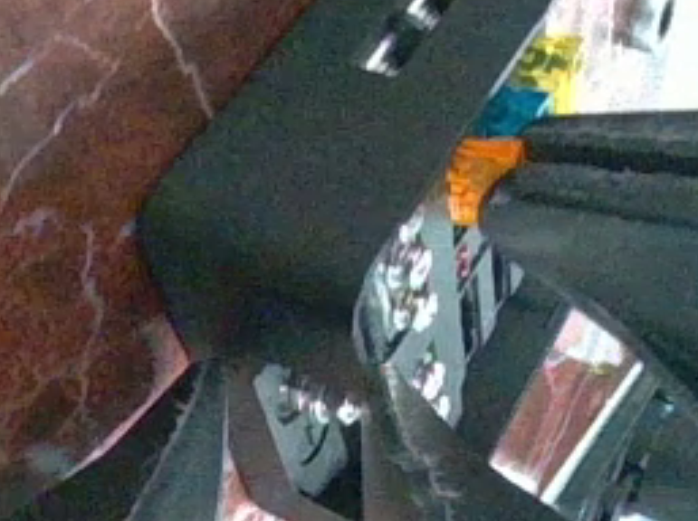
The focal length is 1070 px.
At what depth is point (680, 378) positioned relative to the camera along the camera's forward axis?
14.2cm

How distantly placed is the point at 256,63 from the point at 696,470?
0.397m

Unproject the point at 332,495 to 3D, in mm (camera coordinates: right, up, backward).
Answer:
(-3, -37, -170)

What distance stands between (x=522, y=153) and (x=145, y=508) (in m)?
0.084

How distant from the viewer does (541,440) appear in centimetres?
39.7

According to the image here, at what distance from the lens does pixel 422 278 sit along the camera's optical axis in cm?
16.2

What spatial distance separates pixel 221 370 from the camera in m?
0.143

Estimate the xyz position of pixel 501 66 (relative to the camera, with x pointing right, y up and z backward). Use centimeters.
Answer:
(1.9, 2.5, -13.6)

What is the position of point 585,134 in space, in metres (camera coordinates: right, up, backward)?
(0.031, 0.017, -0.144)

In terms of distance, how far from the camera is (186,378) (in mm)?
129

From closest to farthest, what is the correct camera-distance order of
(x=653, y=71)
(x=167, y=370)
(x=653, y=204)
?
1. (x=653, y=204)
2. (x=167, y=370)
3. (x=653, y=71)

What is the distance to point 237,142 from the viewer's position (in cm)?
13.4

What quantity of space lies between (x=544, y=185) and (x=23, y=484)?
0.076 m

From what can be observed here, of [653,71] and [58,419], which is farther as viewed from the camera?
[653,71]

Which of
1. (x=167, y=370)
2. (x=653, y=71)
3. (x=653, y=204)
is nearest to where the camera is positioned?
(x=653, y=204)

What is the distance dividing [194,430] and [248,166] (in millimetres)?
34

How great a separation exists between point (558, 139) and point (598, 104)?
6.78 inches

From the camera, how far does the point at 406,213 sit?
122 mm

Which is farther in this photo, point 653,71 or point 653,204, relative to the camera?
point 653,71

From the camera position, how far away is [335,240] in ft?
0.396

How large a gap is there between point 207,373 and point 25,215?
31 mm

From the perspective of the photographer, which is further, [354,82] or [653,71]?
[653,71]

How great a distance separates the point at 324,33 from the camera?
146 mm
